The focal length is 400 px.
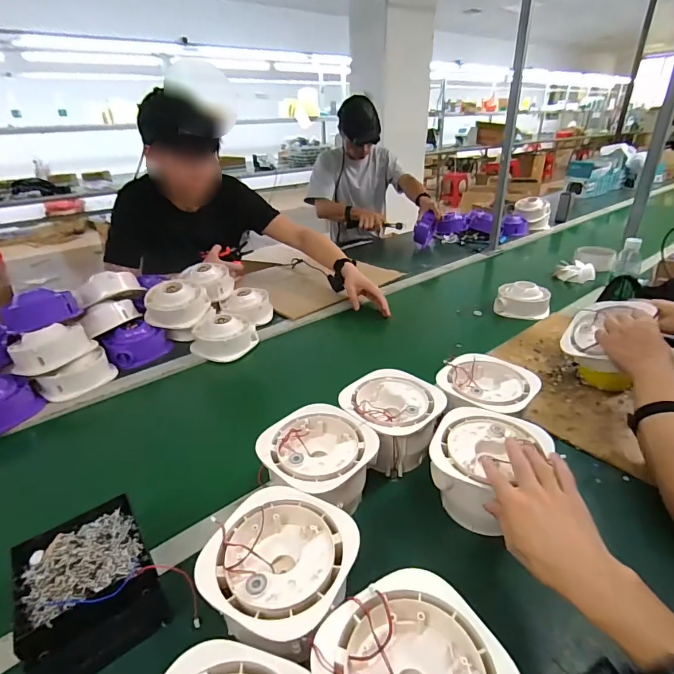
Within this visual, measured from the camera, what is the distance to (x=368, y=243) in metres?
2.128

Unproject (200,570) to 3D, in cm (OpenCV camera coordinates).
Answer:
(-12.8, 22.0, 37.7)

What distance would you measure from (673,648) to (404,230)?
6.744 feet

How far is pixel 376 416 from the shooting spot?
0.569 m

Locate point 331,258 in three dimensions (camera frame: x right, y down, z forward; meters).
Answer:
(-0.016, -0.239, 1.216)

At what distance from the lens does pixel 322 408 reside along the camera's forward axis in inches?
22.97

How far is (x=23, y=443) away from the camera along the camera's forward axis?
0.765 meters

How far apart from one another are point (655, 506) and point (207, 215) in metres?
1.367

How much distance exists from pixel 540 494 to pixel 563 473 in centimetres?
5.2

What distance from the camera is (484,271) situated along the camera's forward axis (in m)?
1.604

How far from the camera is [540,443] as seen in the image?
50.7 cm

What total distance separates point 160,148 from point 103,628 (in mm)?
1042

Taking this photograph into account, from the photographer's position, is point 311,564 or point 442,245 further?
point 442,245

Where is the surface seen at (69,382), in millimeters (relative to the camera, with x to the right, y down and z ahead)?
(-528, 90, 793)

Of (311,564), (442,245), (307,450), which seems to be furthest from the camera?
(442,245)

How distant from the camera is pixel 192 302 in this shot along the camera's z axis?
93.6cm

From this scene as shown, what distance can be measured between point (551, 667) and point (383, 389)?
14.37 inches

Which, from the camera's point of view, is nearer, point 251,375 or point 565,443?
point 565,443

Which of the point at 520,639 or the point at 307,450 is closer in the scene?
the point at 520,639

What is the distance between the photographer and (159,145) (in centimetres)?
104.2

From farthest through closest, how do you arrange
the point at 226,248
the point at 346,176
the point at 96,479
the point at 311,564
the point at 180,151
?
1. the point at 346,176
2. the point at 226,248
3. the point at 180,151
4. the point at 96,479
5. the point at 311,564

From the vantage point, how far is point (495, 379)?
2.184ft

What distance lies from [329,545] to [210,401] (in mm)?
711
